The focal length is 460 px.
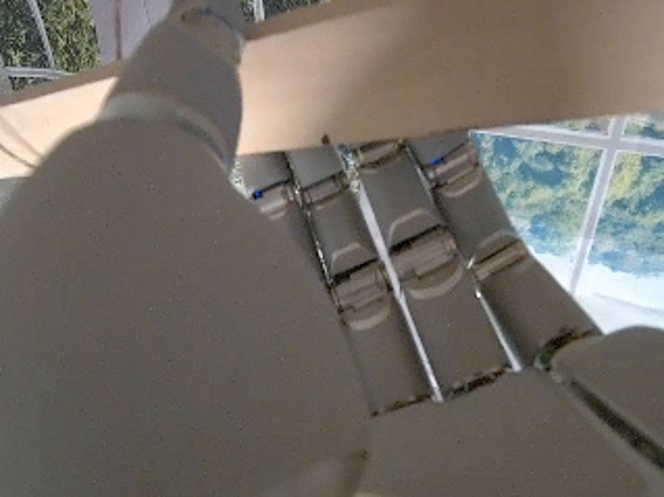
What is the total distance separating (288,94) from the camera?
12.0 cm

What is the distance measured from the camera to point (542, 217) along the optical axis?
0.416 m

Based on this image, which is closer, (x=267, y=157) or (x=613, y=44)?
(x=613, y=44)

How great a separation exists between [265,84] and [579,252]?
1.232 feet

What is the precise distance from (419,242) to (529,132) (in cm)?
33.0

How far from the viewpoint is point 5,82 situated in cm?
78.8

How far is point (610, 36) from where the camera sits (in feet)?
0.309

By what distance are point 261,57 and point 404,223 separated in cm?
5.1

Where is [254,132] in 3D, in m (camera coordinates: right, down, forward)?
(-0.021, -0.029, 0.130)

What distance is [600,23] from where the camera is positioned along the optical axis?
0.305 feet

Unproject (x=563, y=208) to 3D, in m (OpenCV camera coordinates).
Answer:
(0.198, -0.030, 0.405)

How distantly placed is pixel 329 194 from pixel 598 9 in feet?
0.225

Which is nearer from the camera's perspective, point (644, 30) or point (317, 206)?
point (644, 30)

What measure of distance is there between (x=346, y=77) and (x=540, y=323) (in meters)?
0.067

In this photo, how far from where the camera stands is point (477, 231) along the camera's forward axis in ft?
0.368

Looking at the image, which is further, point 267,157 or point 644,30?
point 267,157

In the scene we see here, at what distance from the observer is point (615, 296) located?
40.8 centimetres

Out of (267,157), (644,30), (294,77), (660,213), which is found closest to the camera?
(644,30)

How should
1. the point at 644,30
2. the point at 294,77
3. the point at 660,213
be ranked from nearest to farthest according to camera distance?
the point at 644,30 → the point at 294,77 → the point at 660,213

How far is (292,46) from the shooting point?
111 mm

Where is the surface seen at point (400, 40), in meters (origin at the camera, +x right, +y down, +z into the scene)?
(0.015, -0.041, 0.104)

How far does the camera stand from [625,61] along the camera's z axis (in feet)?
0.316
